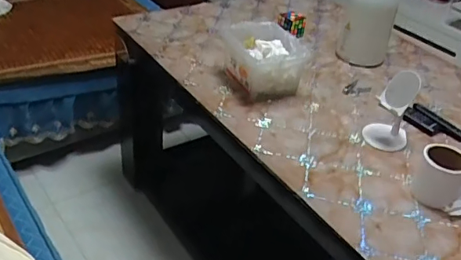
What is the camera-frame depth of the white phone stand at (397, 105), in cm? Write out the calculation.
Edges: (404, 69), (384, 151)
Physical size across the view ≈ 18.7 cm
Size in the image = √((404 − 384)² + (151 − 69)²) = 84 px
Focal length ≈ 490 px
Distance from the camera = focal length × physical size / size in the image = 490 × 18.7 / 84 = 109.1 cm
